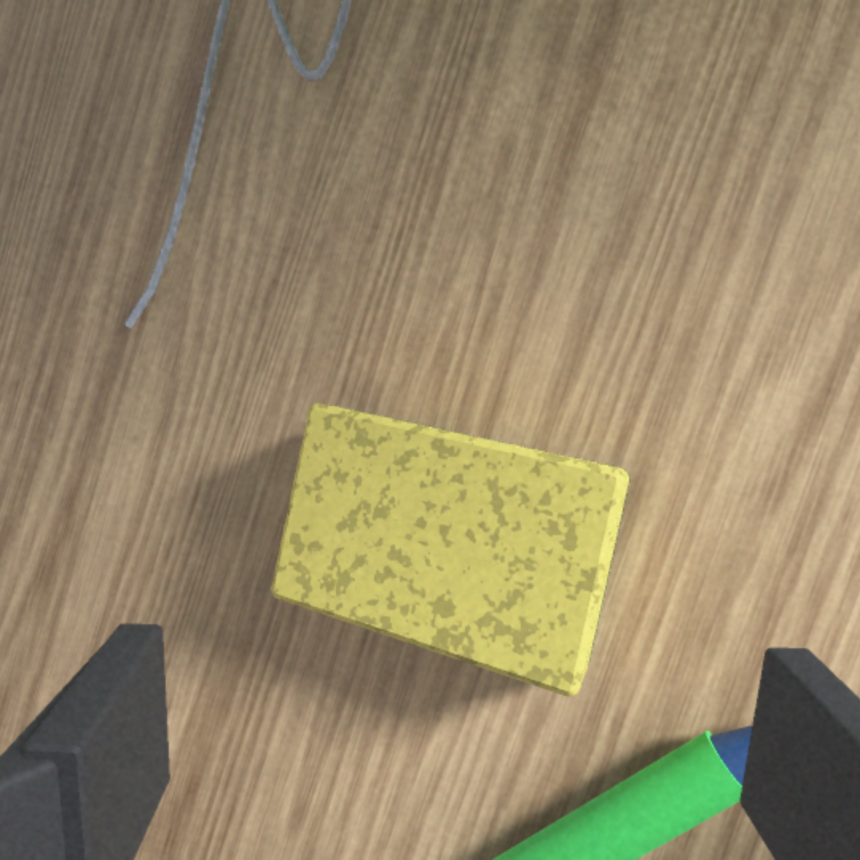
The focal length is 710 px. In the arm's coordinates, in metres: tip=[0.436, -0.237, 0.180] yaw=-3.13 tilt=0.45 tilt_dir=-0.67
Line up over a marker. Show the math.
Marker: at (648, 805)
Spot straight below the gripper: (548, 606)
Gap right in the image ~ 0.025 m
Gap up in the image ~ -0.052 m
Image right, in the arm's axes = (cos(yaw), sin(yaw)) = (cos(-3.13), sin(-3.13)) = (-1.000, -0.012)
Image up, in the arm's axes = (-sin(yaw), cos(yaw)) = (0.012, -1.000)
Move = gap right * image right + gap up * image up = 0.025 * (-1.000, -0.012) + (-0.052) * (0.012, -1.000) = (-0.026, 0.052) m
Target = tip + move = (0.436, -0.237) + (-0.026, 0.052) = (0.410, -0.185) m
Distance to move = sqrt((-0.026)**2 + 0.052**2) = 0.058 m
Lined up before the move (within 0.02 m)? 0.058 >= 0.02, so no
